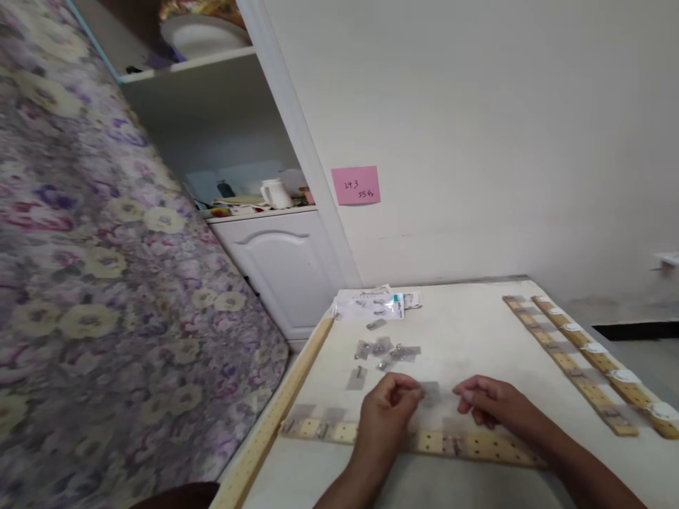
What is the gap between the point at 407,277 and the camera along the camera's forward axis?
0.847 m

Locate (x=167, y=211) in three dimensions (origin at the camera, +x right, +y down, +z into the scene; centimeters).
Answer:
(-49.9, -17.3, 84.5)

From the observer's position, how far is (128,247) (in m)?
0.792

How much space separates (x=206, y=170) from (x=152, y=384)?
107.4 cm

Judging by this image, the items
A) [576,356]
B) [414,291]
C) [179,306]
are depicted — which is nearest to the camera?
[576,356]

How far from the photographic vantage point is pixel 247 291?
101.0 centimetres

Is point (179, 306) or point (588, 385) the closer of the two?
point (588, 385)

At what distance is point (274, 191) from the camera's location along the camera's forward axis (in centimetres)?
88.7

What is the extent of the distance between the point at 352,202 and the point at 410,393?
644mm

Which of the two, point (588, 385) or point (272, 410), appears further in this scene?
point (272, 410)

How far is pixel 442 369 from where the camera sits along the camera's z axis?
0.449m

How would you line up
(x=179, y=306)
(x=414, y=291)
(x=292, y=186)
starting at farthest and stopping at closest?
(x=292, y=186) > (x=179, y=306) > (x=414, y=291)

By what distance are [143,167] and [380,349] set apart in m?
0.909

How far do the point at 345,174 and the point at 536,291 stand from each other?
2.437ft

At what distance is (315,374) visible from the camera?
53.6cm

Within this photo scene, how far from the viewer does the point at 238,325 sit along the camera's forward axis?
101.6 centimetres

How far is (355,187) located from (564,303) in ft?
3.160

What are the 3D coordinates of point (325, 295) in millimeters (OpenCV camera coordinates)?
(-46, 219, 983)

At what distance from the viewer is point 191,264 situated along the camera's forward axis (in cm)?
90.6

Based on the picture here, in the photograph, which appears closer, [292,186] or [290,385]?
[290,385]

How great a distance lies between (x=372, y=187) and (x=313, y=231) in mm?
288

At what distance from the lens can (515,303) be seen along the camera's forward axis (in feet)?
1.803

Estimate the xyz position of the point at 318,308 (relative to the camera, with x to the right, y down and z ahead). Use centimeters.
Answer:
(-7.7, 30.5, 103.6)
